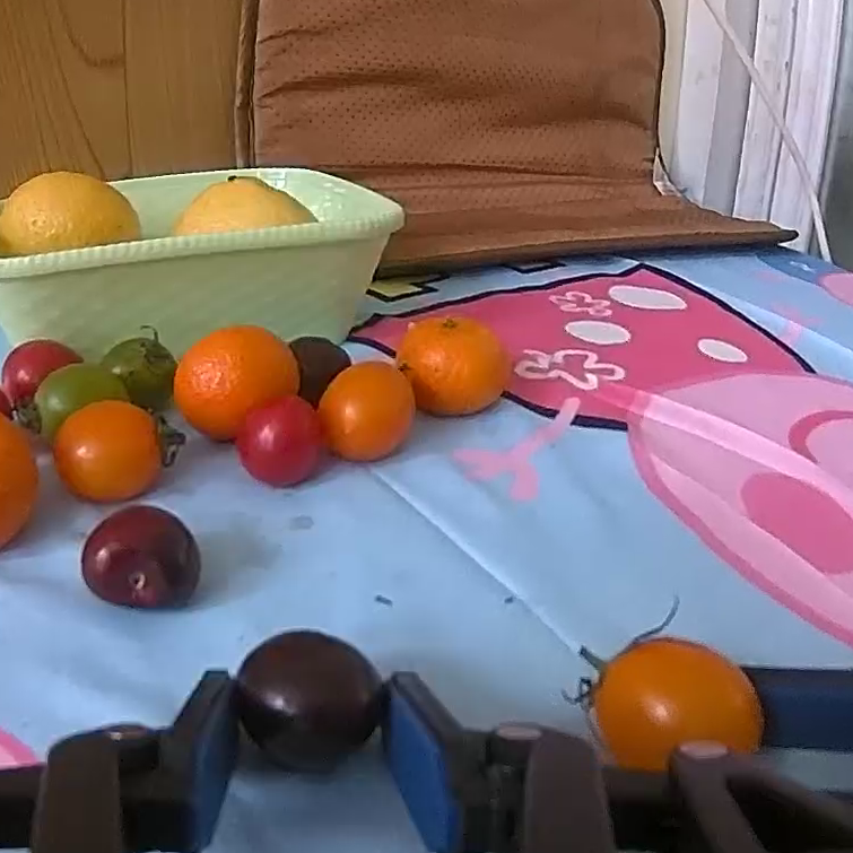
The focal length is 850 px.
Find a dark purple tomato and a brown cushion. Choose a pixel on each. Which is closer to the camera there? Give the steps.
Dark purple tomato: pixel (310, 693), depth: about 14.4 cm
Brown cushion: pixel (472, 71), depth: about 53.0 cm
Depths: 14.4 < 53.0
Closer to the camera: dark purple tomato
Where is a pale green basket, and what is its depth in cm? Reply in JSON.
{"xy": [290, 280], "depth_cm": 30.1}
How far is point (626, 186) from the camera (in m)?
0.615
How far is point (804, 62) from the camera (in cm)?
53.4
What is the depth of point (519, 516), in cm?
23.0
